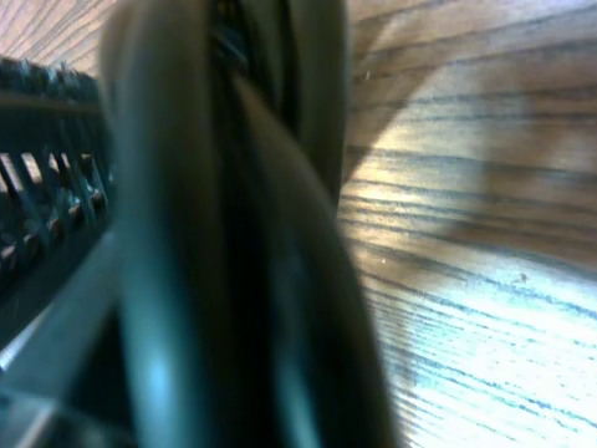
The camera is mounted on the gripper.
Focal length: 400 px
is the spot at pixel (428, 288) further away than 5cm from cam
Write 1 for yes and 0 for no.
1

Estimate the extra distance from the camera to the spot at pixel (20, 41) compared with the spot at pixel (524, 115). Roughly is fine.
18cm.

How distant is the spot at pixel (524, 339) from the spot at pixel (481, 401)? Roughly is fine.
3cm.

Need depth of the spot at pixel (485, 326) from the camera. Roughly is fine.
11cm.

